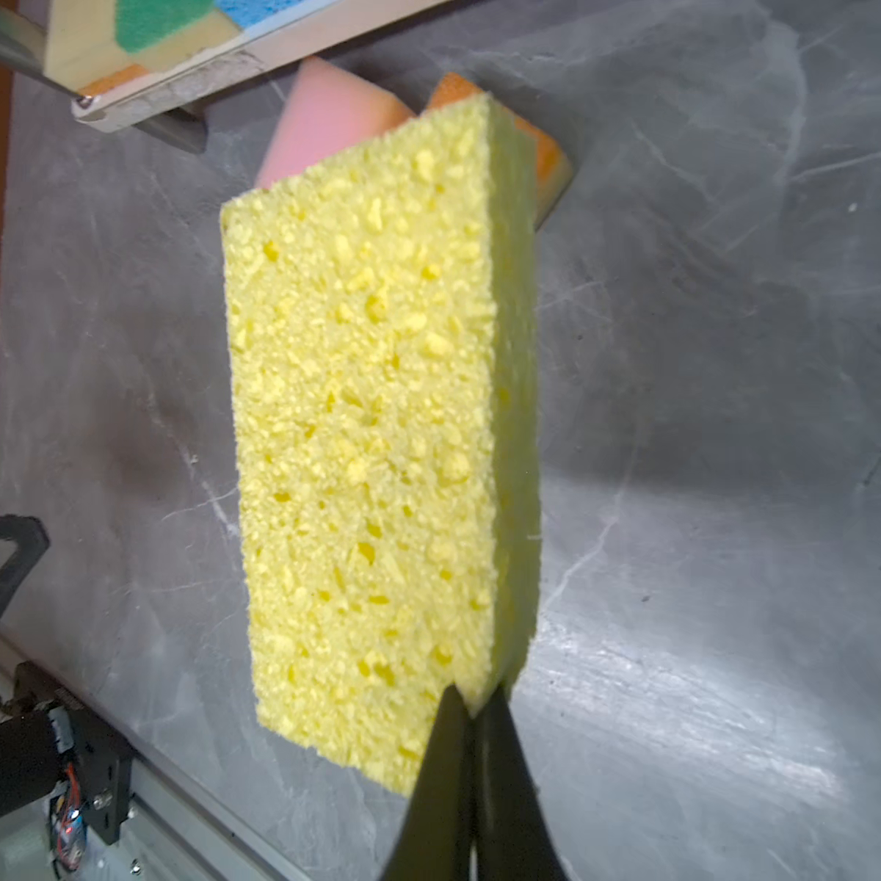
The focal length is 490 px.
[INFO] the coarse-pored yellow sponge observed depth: 92 mm
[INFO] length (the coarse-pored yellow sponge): 115 mm
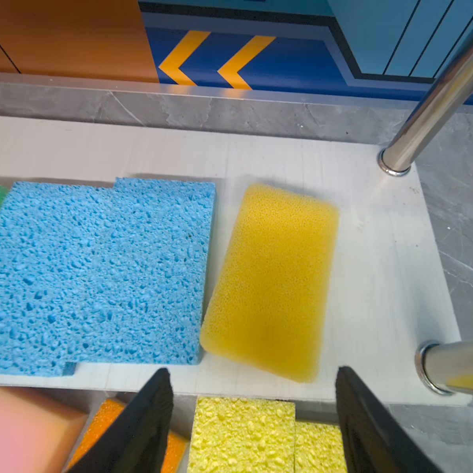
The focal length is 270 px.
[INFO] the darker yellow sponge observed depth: 169 mm
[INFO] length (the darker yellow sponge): 111 mm
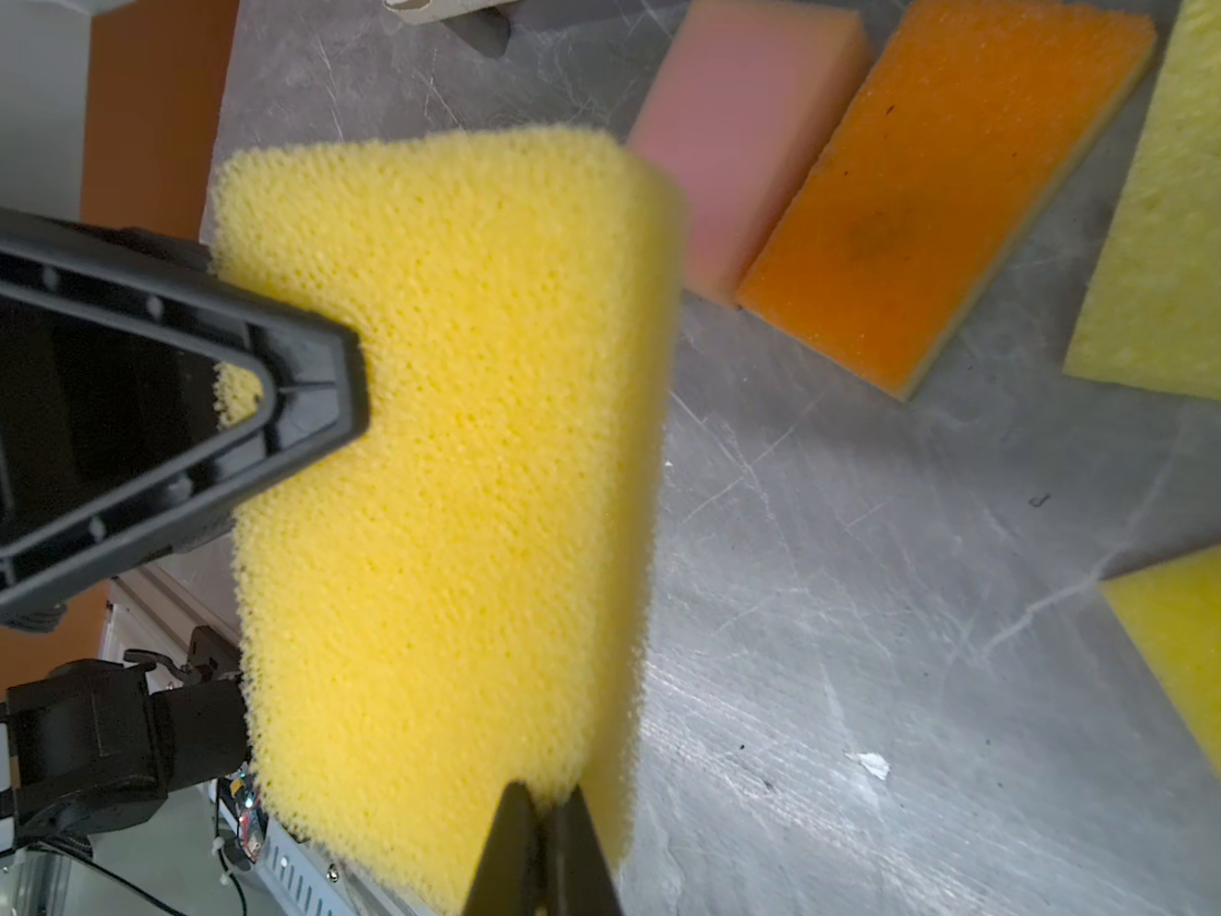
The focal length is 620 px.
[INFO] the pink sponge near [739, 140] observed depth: 235 mm
